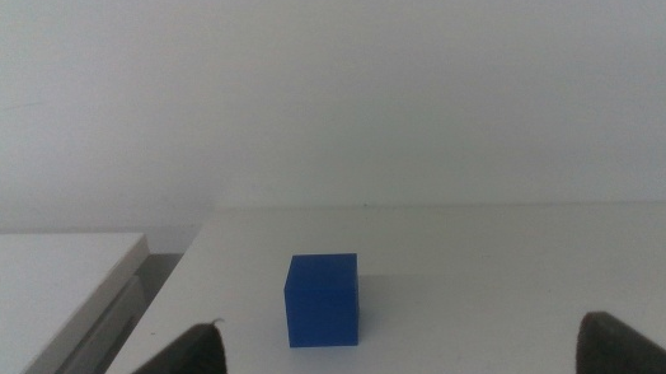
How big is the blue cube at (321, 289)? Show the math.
True size: about 6.8 cm
Edge pixels: (320, 255), (323, 346)
Apparent size = sqrt((323 - 320)^2 + (346 - 255)^2) = 91 px
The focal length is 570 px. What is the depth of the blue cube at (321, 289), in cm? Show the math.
Distance from the camera = focal length * true size / apparent size = 570 * 6.8 / 91 = 42.6 cm
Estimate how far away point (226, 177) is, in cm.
63.5
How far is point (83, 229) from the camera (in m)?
0.664
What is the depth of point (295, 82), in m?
0.589
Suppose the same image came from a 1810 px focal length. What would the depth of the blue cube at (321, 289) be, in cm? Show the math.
Distance from the camera = focal length * true size / apparent size = 1810 * 6.8 / 91 = 135.3 cm
